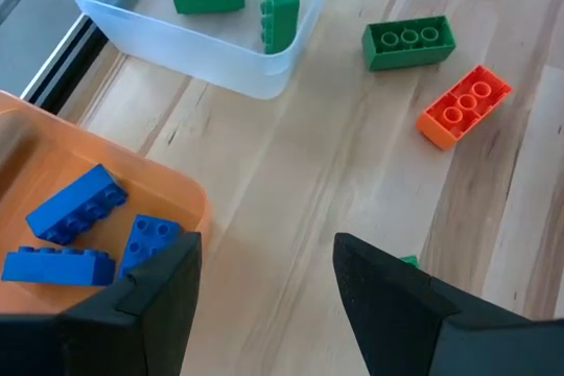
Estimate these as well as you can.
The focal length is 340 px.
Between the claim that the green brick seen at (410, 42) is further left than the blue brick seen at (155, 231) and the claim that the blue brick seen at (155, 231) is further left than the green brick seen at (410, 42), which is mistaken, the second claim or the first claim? The first claim.
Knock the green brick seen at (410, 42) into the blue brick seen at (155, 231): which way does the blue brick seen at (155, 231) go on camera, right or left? Left.
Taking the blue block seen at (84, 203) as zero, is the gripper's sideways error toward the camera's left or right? Right.
